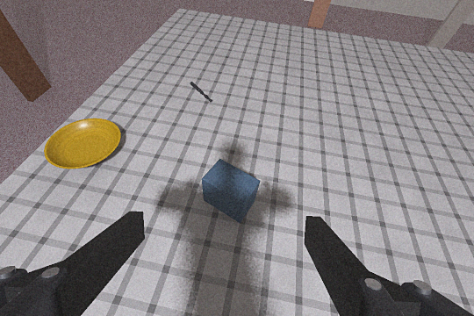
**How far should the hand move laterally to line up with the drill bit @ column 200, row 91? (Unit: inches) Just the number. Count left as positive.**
3.2

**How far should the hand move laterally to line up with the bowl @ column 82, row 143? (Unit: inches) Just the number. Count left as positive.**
10.2

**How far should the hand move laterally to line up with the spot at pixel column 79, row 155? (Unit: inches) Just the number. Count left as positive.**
9.9

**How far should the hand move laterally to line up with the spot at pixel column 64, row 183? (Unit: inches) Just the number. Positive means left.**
10.0

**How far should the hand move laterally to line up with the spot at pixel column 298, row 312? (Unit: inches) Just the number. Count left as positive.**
-2.9

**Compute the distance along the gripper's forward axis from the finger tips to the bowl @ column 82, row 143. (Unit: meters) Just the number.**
0.246

